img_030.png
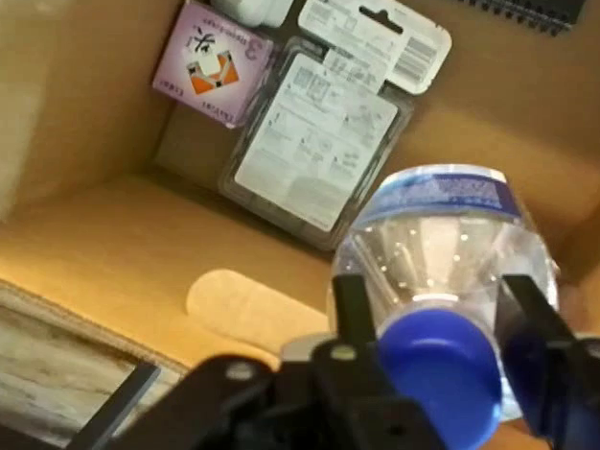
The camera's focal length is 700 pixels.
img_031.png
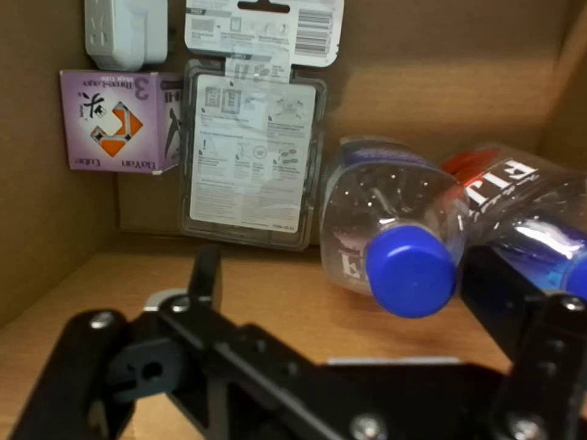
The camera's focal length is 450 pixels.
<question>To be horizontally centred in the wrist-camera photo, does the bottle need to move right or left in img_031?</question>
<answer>left</answer>
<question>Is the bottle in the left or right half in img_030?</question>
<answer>right</answer>
